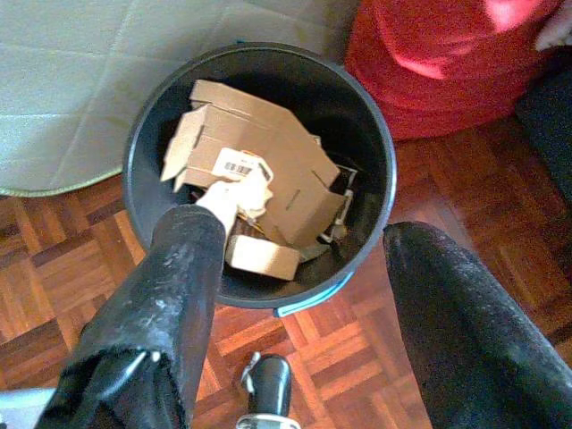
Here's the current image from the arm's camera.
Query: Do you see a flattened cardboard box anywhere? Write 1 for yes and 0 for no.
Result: 1
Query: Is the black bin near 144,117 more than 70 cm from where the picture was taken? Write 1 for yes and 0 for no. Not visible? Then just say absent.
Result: 0.
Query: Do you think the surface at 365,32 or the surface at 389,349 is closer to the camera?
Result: surface at 365,32
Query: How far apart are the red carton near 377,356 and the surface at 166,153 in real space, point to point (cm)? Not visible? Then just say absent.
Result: absent
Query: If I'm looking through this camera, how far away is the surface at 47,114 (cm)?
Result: 44.2
